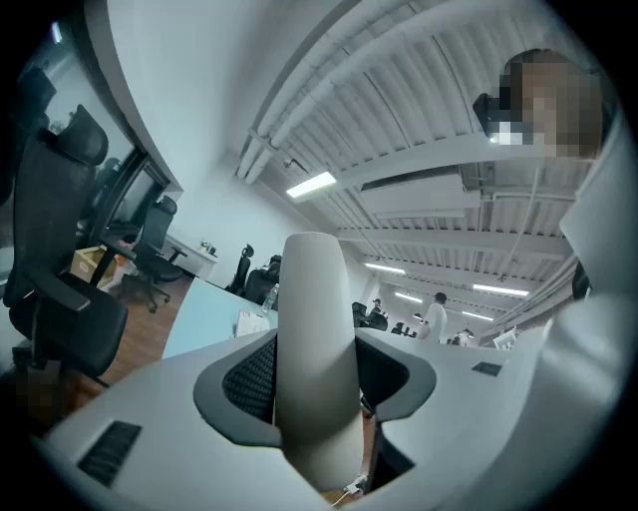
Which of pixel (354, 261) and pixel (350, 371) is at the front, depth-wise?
pixel (350, 371)
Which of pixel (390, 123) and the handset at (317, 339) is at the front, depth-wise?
the handset at (317, 339)
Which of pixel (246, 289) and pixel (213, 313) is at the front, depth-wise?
pixel (213, 313)
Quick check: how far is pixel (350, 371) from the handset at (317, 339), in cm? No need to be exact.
3 centimetres
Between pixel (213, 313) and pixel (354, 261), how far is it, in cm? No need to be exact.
486 centimetres
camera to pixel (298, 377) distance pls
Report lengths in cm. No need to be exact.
8 centimetres
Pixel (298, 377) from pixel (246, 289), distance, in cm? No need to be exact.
120 centimetres
